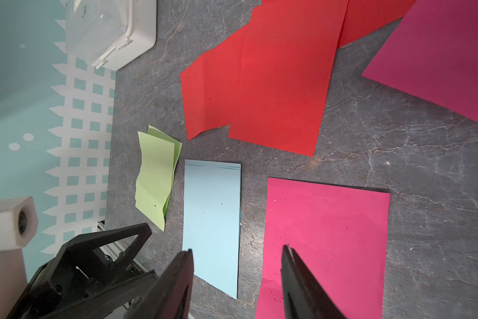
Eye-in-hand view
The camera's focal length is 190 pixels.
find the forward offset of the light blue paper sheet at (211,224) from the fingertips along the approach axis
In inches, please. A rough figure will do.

8

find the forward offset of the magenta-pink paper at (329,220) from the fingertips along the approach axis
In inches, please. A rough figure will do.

5

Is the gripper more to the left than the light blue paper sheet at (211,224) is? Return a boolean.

false

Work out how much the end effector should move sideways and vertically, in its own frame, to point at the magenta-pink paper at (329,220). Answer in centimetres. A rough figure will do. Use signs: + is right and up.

+12, -8

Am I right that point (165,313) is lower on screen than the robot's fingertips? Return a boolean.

true

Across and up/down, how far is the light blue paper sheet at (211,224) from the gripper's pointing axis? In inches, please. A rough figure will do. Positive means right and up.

-2, -7

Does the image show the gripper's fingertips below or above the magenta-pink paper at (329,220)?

below

